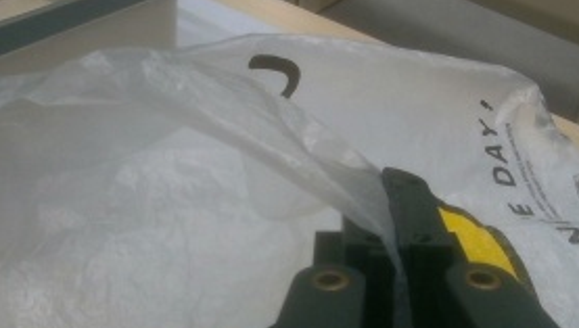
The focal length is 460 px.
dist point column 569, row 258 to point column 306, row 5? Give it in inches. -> Approx. 69.1 inches.
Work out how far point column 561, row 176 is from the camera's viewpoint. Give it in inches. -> Approx. 10.6 inches.
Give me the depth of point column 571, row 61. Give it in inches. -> Approx. 78.6 inches.
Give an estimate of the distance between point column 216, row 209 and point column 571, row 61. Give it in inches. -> Approx. 90.1 inches.
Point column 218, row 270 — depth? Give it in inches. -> Approx. 8.7 inches.
